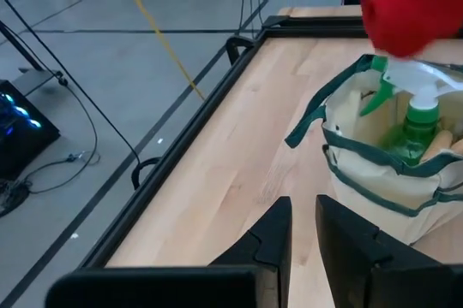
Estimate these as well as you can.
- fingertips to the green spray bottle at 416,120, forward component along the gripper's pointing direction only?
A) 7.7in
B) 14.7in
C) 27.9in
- A)
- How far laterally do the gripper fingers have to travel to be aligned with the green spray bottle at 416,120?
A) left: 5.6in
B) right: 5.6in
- B)
